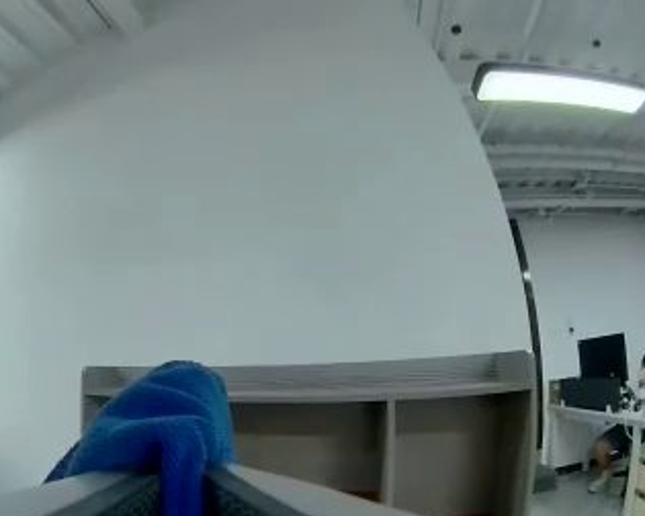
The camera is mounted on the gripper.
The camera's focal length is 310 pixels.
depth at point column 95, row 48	109.1 centimeters
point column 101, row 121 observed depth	90.4 centimeters
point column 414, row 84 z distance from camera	87.3 centimeters
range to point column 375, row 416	59.9 centimeters
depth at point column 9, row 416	54.6 centimeters
